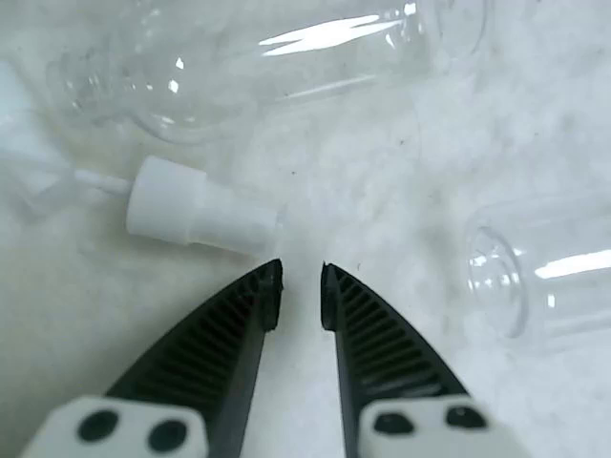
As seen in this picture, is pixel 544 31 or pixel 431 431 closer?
pixel 431 431

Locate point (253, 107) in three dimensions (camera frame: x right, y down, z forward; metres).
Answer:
(-0.023, -0.045, 0.158)

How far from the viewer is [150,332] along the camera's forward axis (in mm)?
148

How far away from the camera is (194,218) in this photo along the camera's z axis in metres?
0.133

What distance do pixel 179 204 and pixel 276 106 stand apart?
0.177 feet

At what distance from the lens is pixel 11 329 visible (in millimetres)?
145

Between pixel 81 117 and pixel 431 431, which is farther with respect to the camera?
pixel 81 117

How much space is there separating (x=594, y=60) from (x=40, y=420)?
0.792ft

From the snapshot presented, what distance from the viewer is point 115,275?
5.86 inches

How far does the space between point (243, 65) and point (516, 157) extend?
108mm

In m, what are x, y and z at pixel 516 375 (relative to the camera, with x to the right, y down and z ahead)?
(0.073, 0.053, 0.156)

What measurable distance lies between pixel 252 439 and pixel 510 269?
4.32 inches

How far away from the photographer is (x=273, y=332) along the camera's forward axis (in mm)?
151

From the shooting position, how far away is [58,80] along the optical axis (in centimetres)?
15.4

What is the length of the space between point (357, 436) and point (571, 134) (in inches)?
5.81

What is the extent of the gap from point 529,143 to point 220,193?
11.7cm

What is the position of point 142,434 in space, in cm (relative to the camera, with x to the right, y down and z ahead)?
(-2.7, 3.3, 6.8)

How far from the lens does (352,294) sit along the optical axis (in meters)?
0.124

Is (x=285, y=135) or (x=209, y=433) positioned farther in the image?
(x=285, y=135)

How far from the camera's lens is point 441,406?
0.079 metres

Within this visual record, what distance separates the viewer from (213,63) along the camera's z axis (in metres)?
0.158
